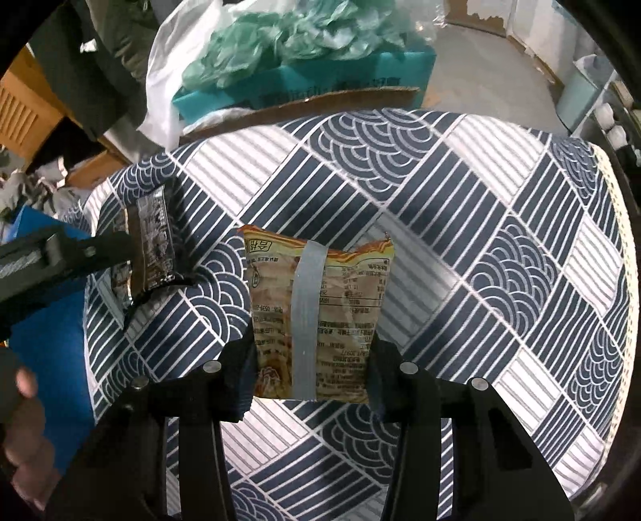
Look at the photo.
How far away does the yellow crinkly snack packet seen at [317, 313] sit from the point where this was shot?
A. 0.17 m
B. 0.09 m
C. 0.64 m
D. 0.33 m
B

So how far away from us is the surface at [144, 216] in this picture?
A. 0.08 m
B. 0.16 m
B

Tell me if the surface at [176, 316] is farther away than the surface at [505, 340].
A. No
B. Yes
B

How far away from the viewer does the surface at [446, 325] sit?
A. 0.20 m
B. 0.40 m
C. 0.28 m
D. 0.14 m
D

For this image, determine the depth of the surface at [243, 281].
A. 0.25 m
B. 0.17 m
B

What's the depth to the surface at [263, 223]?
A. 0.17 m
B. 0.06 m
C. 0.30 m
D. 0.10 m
A

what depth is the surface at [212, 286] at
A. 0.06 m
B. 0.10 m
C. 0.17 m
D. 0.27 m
C

